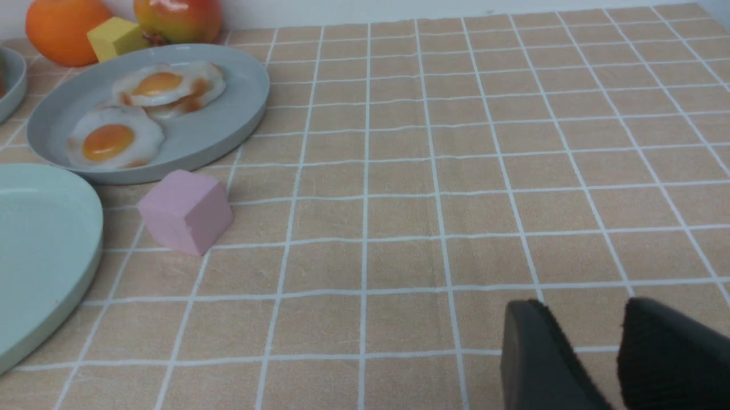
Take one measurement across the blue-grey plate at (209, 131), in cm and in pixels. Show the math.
Actual span ≈ 18.3 cm
Edge pixels: (32, 150), (268, 78)
Span in pixels = √((268 − 32)² + (150 − 78)²) = 247 px
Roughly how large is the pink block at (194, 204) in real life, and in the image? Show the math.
Actual span ≈ 5.5 cm
Edge pixels: (157, 242), (218, 181)
Span in pixels = √((218 − 157)² + (242 − 181)²) = 86 px
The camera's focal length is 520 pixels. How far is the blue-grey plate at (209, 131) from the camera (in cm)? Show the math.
Distance from the camera = focal length × actual span ÷ span in pixels = 520 × 18.3 ÷ 247 = 38.5 cm
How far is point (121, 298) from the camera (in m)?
0.295
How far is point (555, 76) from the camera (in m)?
0.445
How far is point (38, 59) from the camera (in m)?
0.525
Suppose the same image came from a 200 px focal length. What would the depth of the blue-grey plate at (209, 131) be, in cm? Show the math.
Distance from the camera = focal length × actual span ÷ span in pixels = 200 × 18.3 ÷ 247 = 14.8 cm
